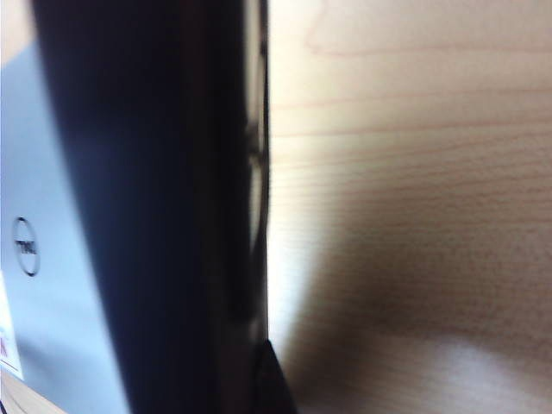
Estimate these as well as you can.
Operator: left/right distance from the fingertips to the white sticker
Options: right: 226 mm | left: 226 mm
Robot: left: 226 mm
Operator: Determine if the end effector, advanced 210 mm along its pointing direction, would still be short of the white sticker.
Options: Yes | No
Robot: No
